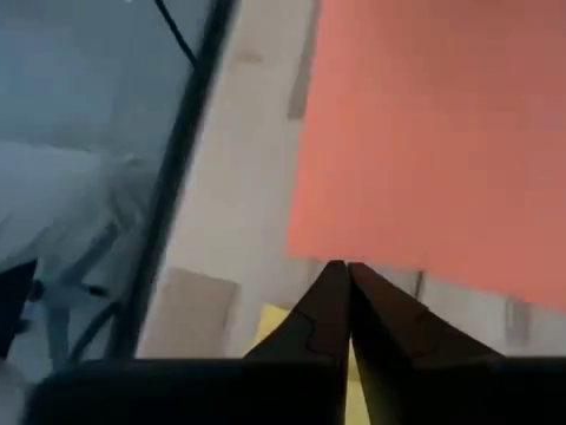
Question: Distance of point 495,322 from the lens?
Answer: 0.155 m

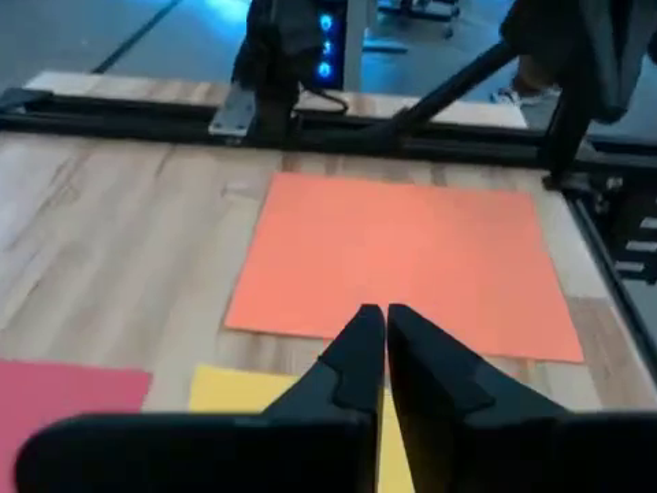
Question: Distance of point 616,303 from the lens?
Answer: 0.406 m

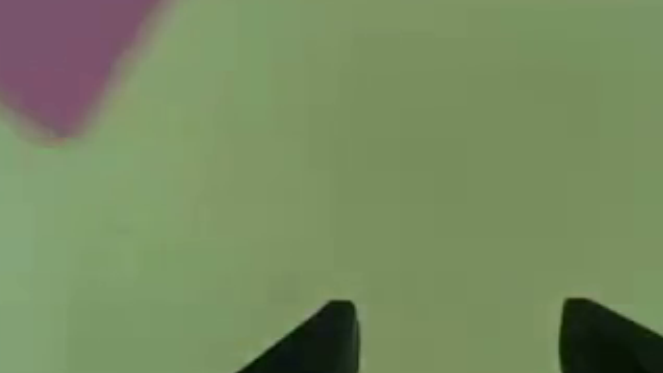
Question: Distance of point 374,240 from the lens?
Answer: 0.158 m

